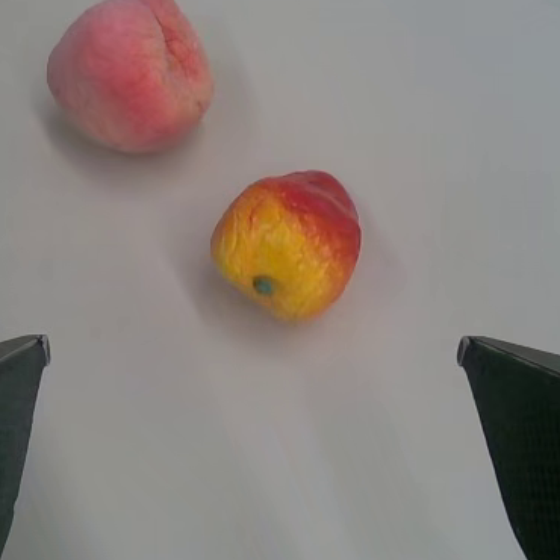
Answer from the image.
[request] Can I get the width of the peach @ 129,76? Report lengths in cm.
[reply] 6
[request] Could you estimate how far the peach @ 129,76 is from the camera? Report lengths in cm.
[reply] 23
